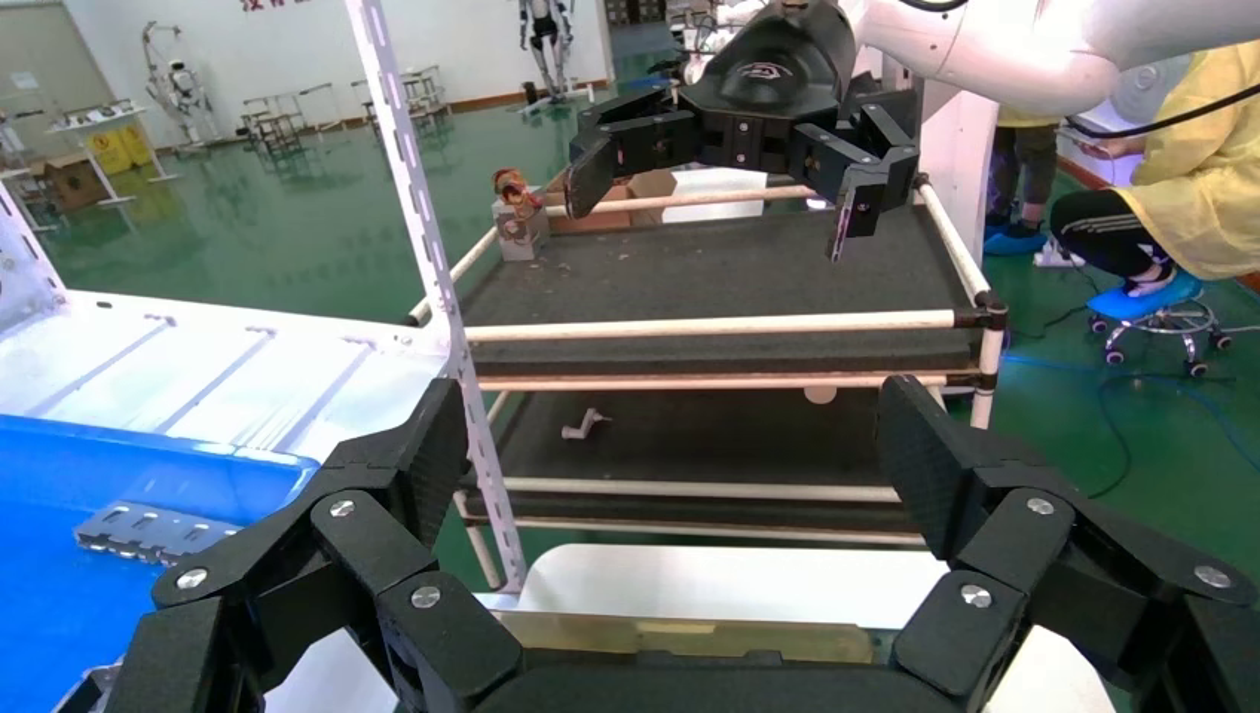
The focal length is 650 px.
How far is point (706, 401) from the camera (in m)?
1.70
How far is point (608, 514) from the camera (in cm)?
144.8
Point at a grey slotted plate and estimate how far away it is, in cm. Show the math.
Location: (141, 529)
Opposite edges: (151, 563), (163, 508)
Apparent size = sqrt((163 - 151)**2 + (563 - 508)**2) = 56 px
Physical size ~ 3.9 cm
Depth = focal length * physical size / apparent size = 650 * 3.9 / 56 = 45.3 cm
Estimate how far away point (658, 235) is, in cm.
167.1
